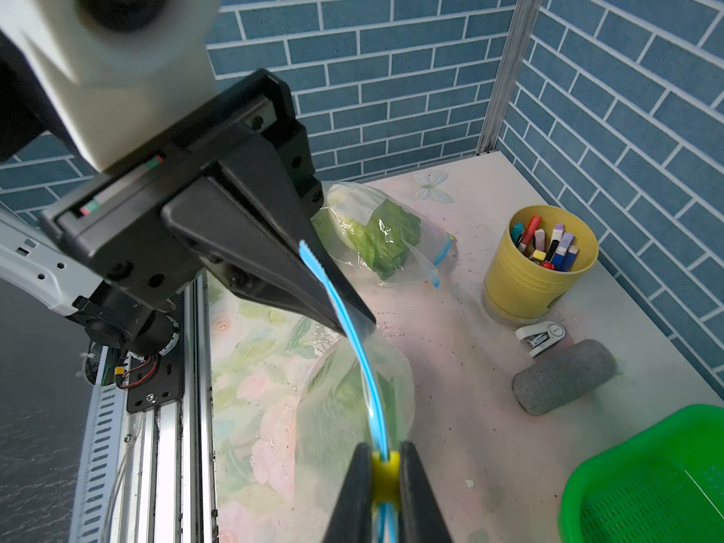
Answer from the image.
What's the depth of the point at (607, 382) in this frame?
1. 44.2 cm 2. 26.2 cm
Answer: 1.
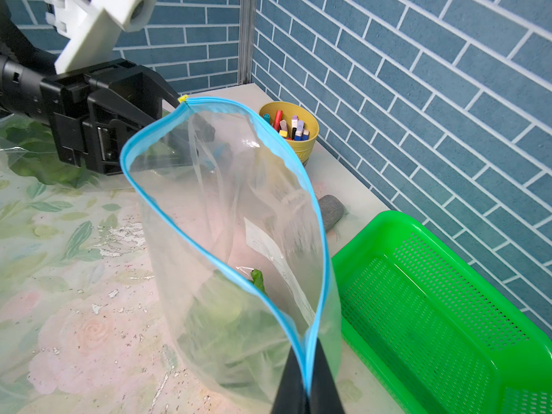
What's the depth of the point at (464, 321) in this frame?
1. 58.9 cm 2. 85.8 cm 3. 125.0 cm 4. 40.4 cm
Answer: 4.
